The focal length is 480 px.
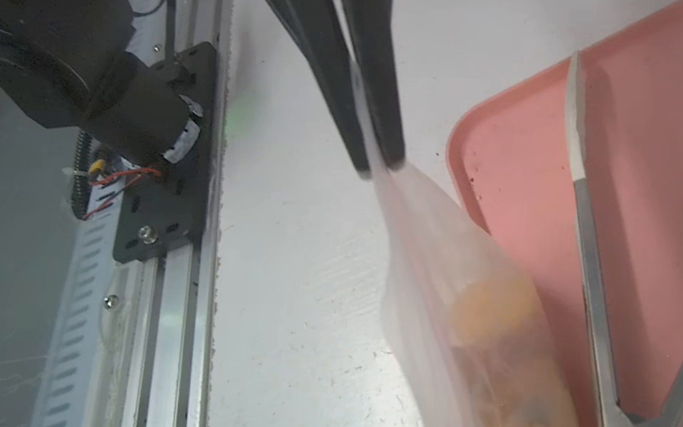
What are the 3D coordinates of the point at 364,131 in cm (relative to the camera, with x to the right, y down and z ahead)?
(0.6, -1.6, 10.5)

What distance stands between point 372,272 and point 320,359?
0.055m

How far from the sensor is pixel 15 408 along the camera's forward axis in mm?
374

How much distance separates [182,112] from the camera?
40.8 cm

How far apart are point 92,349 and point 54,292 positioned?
70 millimetres

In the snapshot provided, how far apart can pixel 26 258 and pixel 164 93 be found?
0.173 metres

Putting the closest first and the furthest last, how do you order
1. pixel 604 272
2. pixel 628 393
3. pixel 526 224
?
pixel 628 393
pixel 604 272
pixel 526 224

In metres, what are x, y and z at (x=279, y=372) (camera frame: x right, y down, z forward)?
(-0.032, 0.087, 0.291)

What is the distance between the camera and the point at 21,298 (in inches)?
16.81

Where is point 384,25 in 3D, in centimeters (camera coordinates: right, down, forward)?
(1.0, -3.6, 10.0)

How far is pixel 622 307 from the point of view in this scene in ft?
0.685

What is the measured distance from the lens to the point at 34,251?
449 mm

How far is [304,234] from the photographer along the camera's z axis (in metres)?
0.330

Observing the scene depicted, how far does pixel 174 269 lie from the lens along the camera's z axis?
0.370 metres

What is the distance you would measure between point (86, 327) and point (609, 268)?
35.1cm

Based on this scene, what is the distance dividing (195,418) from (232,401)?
0.024 m

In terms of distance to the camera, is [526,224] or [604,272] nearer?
[604,272]

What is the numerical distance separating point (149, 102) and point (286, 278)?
16.8 centimetres

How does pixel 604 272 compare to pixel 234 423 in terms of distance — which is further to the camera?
pixel 234 423

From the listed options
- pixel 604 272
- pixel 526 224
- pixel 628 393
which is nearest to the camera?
pixel 628 393

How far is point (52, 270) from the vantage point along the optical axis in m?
0.428

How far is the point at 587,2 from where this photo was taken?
0.309 meters

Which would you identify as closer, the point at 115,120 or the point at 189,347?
the point at 189,347
